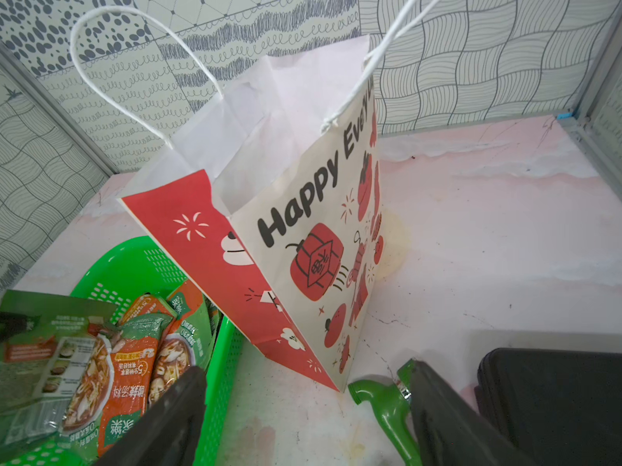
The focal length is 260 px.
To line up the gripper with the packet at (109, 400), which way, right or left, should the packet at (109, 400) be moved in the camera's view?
Right.

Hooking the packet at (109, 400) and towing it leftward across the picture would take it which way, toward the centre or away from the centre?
Away from the centre.

